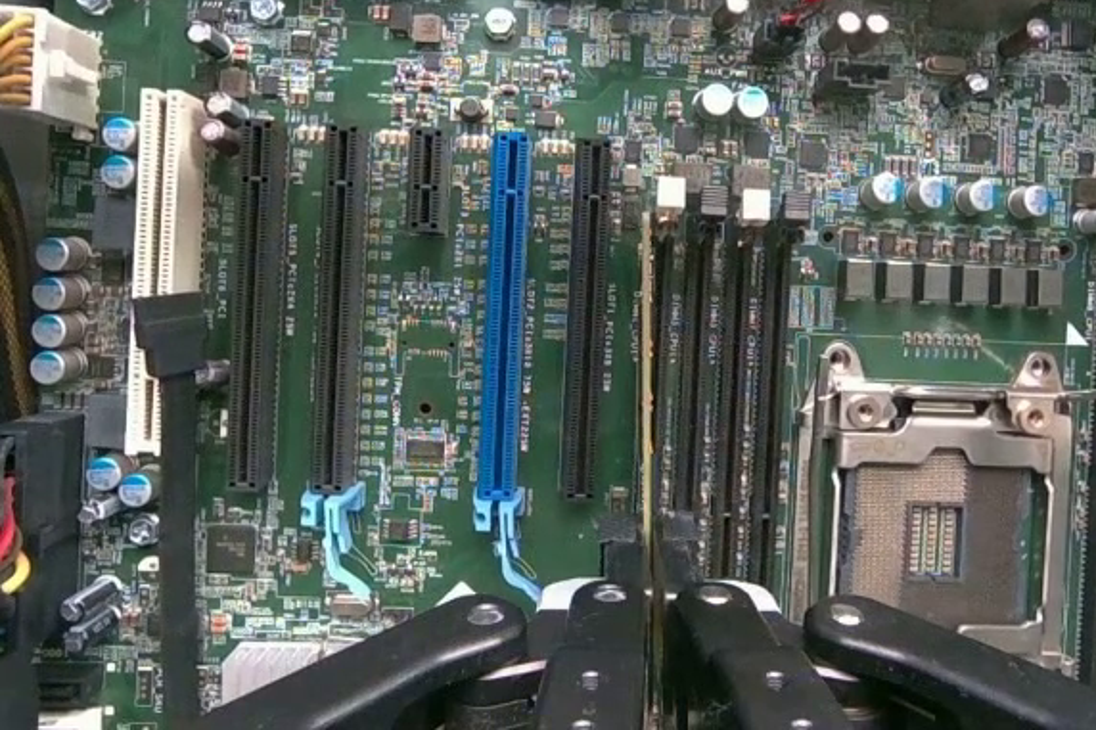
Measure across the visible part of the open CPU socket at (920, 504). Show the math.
True span ≈ 7.1 cm
Endpoints: (815, 500), (1070, 510)
Span in the image = sqrt((1070 - 815)^2 + (510 - 500)^2) = 255 px
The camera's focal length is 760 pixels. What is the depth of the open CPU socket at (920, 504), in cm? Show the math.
Depth = focal length * true span / span in the image = 760 * 7.1 / 255 = 21.2 cm
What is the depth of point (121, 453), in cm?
18.5
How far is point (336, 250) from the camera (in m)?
0.184
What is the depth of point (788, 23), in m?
0.180
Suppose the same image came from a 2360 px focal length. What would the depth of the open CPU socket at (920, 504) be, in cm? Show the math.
Depth = focal length * true span / span in the image = 2360 * 7.1 / 255 = 65.7 cm
